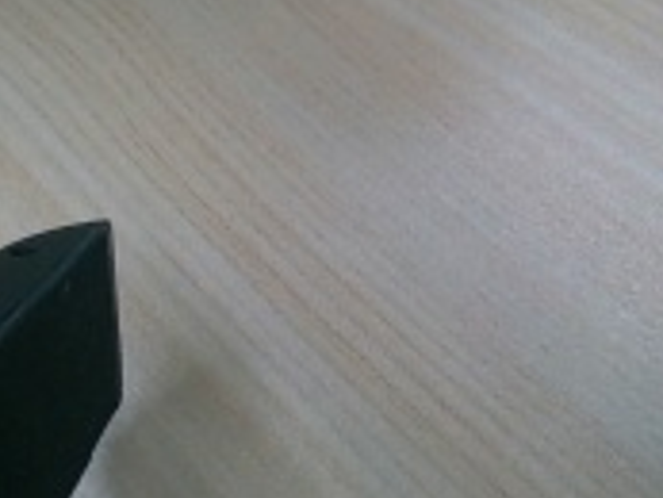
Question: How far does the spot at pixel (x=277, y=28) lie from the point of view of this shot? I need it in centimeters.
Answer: About 12.8 centimeters

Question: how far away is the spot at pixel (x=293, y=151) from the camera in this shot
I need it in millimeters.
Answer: About 118 millimeters

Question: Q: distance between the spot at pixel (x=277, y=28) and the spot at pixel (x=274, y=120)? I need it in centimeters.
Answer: About 1.7 centimeters

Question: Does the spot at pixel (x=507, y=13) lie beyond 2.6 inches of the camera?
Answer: Yes

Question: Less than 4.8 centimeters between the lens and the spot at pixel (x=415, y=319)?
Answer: No

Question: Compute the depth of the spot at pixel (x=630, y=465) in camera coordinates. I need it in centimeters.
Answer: About 9.5 centimeters

